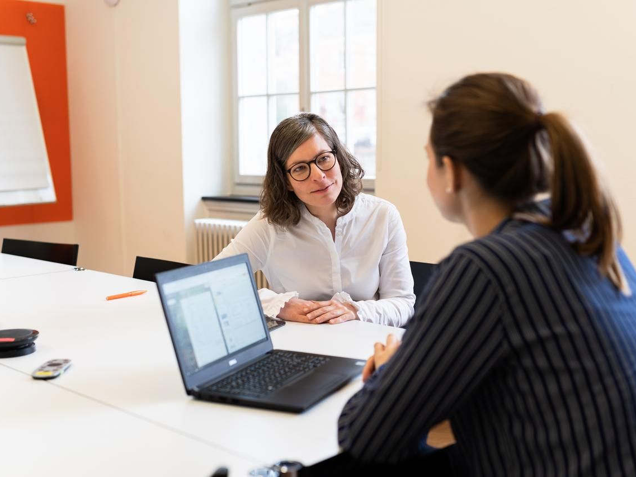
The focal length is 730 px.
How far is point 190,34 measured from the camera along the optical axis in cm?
479

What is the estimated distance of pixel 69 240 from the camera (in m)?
5.86

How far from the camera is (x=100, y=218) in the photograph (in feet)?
18.5

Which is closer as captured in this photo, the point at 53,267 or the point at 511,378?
the point at 511,378

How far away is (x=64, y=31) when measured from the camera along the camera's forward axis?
563cm

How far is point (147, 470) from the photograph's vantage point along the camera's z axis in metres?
1.18

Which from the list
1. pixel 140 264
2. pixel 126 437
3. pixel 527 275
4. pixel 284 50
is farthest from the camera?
pixel 284 50

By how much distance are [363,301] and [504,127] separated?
1.31m

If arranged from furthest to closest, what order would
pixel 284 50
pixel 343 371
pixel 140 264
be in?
pixel 284 50
pixel 140 264
pixel 343 371

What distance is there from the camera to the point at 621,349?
3.37 feet

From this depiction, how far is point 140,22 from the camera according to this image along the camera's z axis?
5.03 meters

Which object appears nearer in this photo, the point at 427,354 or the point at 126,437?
the point at 427,354

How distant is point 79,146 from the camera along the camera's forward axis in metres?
5.71

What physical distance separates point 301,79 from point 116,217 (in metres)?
1.88

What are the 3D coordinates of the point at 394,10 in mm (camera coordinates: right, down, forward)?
(385, -1145, 3677)

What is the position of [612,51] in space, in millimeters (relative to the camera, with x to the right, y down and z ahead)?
(1206, -768, 2989)

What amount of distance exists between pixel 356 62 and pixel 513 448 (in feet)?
11.4

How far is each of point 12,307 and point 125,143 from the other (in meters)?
3.08

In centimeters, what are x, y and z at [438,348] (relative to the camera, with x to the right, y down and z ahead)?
(18, 16, 107)

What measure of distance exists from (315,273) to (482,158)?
1.39 metres

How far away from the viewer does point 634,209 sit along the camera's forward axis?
9.89 feet

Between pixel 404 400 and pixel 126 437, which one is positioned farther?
pixel 126 437

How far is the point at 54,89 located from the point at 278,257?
12.6 ft
